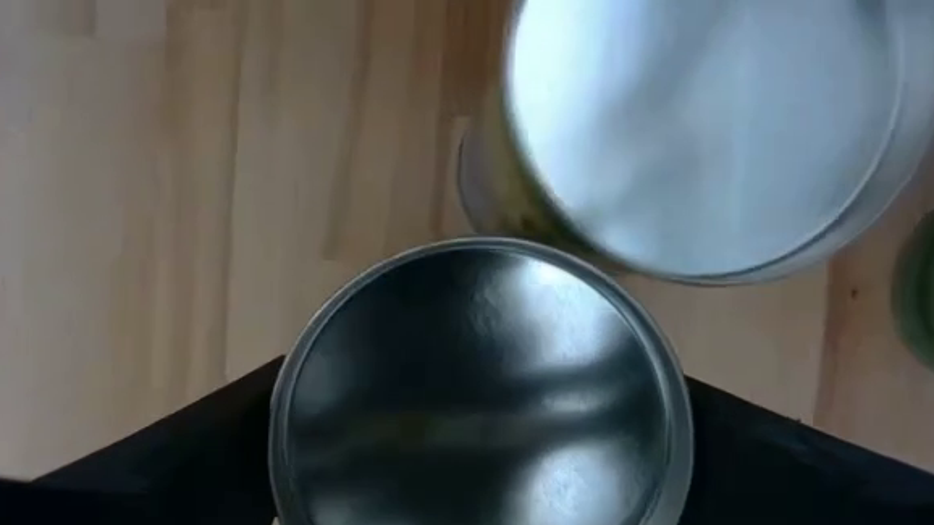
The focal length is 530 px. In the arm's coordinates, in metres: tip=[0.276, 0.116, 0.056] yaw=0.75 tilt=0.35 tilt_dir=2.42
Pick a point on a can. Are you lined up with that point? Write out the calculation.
Can: pixel (483, 411)
Spot straight below the gripper: (476, 386)
Offset right in the image ≈ 0.000 m
Offset up in the image ≈ 0.001 m
Image right, in the arm's axes = (cos(yaw), sin(yaw)) = (cos(0.75), sin(0.75)) = (0.732, 0.682)
Image up, in the arm's axes = (-sin(yaw), cos(yaw)) = (-0.682, 0.732)
Move = offset right × image right + offset up × image up = 0.000 × (0.732, 0.682) + 0.001 × (-0.682, 0.732) = (-0.001, 0.001) m
Goal = tip + move = (0.276, 0.116) + (-0.001, 0.001) = (0.275, 0.117) m
Length of the move = √((-0.001)² + 0.001²) = 0.001 m
Lined up (within 0.02 m)? 0.001 < 0.02, so yes
